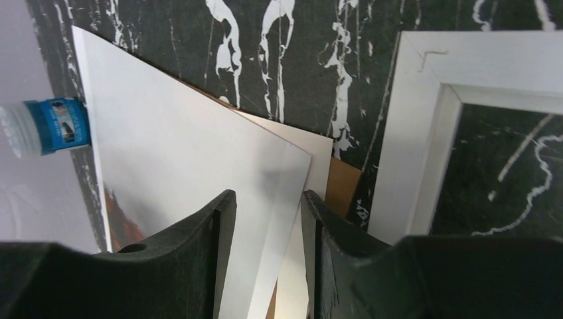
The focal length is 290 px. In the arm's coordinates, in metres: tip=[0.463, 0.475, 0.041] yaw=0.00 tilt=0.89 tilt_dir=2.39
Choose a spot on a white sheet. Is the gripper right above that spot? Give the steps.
White sheet: at (315, 159)
Going straight down, the gripper lands at: (287, 187)
Gap right in the picture ~ 0.017 m
Gap up in the picture ~ 0.019 m
Picture right, in the arm's axes = (cos(yaw), sin(yaw)) = (cos(0.00), sin(0.00)) = (1.000, 0.000)
Picture up, in the arm's axes = (-sin(yaw), cos(yaw)) = (0.000, 1.000)
Move = gap right * picture right + gap up * picture up = 0.017 * (1.000, 0.000) + 0.019 * (0.000, 1.000) = (0.017, 0.019) m
Goal = tip + move = (0.463, 0.475) + (0.017, 0.019) = (0.480, 0.494) m
Length of the move = sqrt(0.017**2 + 0.019**2) = 0.025 m
Lined up (within 0.02 m)? 0.025 >= 0.02, so no
